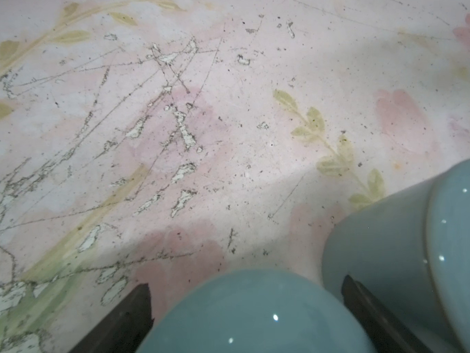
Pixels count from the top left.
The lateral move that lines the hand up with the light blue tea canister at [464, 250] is 6.6 cm right.
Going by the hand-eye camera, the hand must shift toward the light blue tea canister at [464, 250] up.
